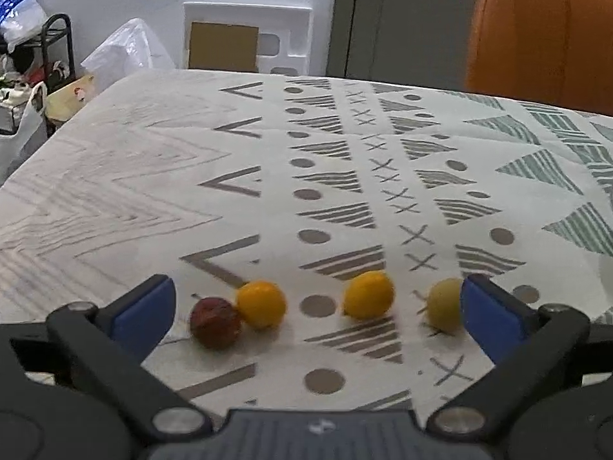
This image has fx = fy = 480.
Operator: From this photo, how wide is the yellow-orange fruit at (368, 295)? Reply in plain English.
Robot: It measures about 0.027 metres.
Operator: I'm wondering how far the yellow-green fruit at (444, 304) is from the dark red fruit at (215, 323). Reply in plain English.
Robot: The distance is about 0.113 metres.
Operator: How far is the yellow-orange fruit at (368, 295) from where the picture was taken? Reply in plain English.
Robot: Estimated at 0.233 metres.
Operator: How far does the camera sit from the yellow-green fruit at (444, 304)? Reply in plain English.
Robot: 0.230 metres.
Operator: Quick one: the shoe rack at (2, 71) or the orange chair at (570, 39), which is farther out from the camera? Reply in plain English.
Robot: The shoe rack lies farther out.
